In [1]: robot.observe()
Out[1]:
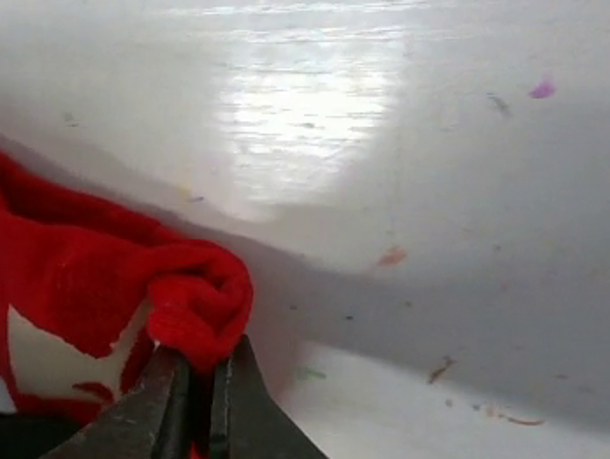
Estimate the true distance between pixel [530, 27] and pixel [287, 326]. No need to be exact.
About 3 in

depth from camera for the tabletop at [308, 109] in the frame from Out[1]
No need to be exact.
About 5 in

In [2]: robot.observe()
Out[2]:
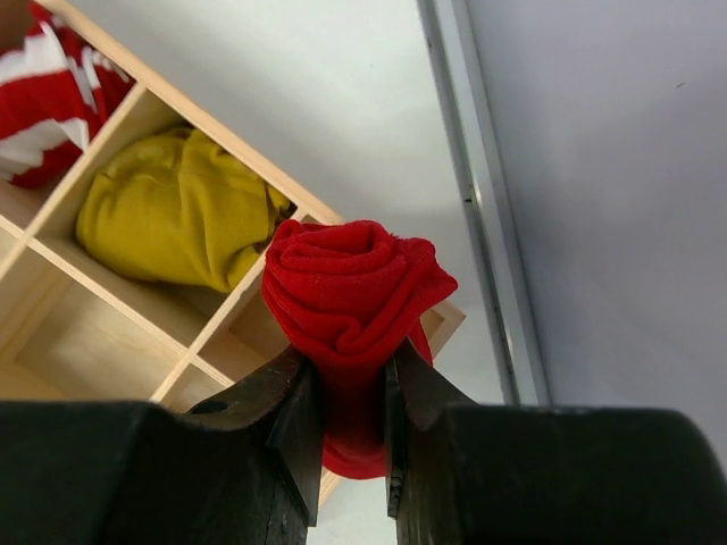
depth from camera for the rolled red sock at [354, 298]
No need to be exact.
About 4 in

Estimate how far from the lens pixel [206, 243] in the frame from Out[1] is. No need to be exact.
About 6 in

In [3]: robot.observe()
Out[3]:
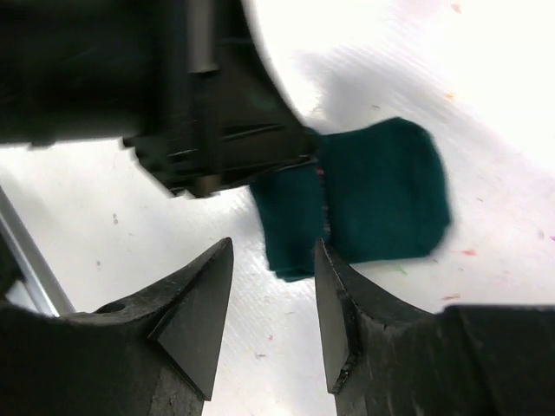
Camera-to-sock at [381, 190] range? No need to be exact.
About 8 in

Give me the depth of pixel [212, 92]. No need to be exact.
About 5 in

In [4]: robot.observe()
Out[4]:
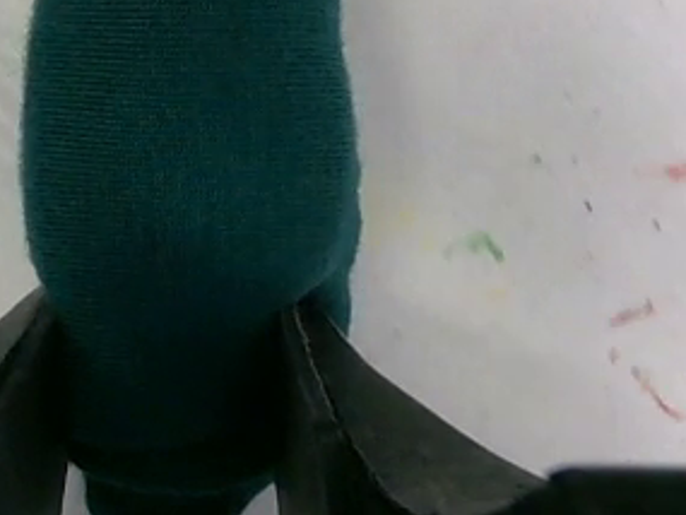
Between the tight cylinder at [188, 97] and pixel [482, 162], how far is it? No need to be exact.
About 3 in

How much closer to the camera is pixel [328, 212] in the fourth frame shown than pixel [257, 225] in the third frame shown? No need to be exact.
4 in

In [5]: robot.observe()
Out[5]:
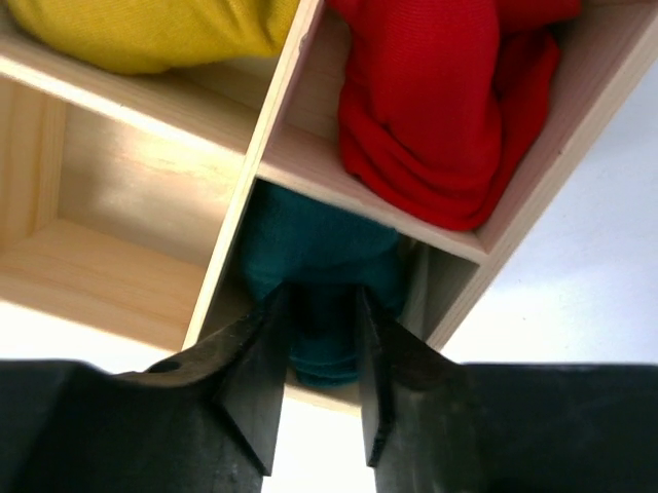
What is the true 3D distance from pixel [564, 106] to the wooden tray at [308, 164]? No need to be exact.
About 3 in

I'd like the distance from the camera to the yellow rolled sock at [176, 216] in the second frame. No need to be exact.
About 7 in

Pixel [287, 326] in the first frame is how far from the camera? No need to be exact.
About 6 in

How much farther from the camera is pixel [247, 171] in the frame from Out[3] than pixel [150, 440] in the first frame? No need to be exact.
3 in

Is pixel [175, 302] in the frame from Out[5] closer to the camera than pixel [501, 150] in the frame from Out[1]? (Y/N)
N

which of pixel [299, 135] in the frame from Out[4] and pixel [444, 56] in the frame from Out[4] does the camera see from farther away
Pixel [444, 56] in the frame from Out[4]

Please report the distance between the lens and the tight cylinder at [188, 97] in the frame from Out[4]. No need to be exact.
About 5 in

